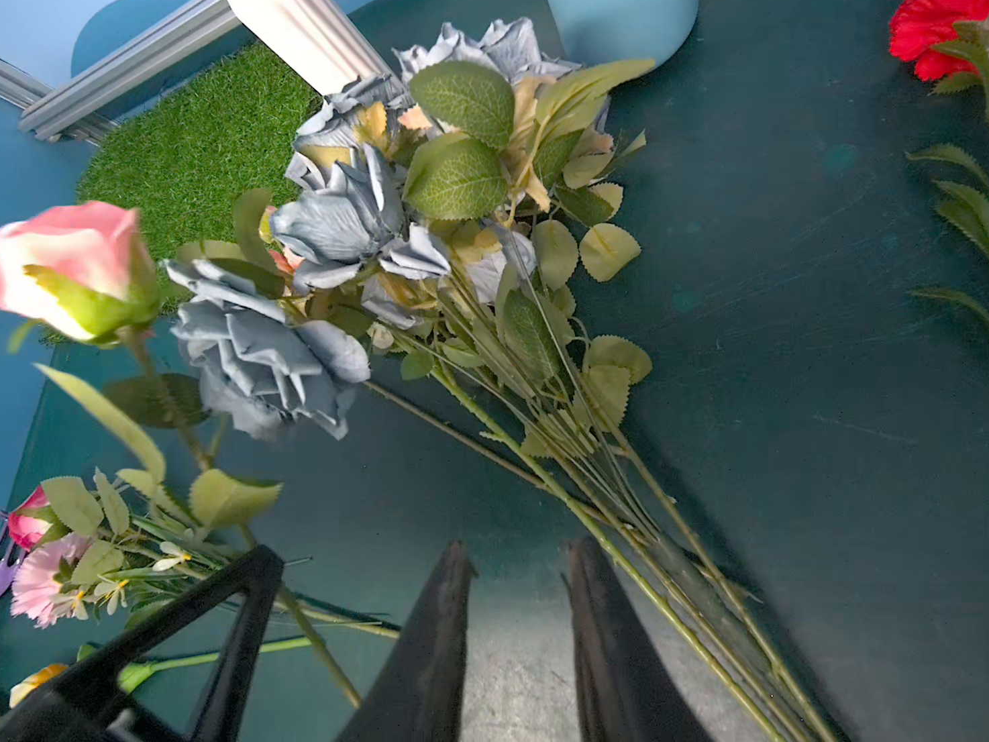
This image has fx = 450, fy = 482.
The left/right displacement of the grey-blue roses at (271, 355) relative to the tool tip is 103 mm to the left.
Along where the gripper points, the separation between its tips and the grey-blue roses at (271, 355) is 100 mm.
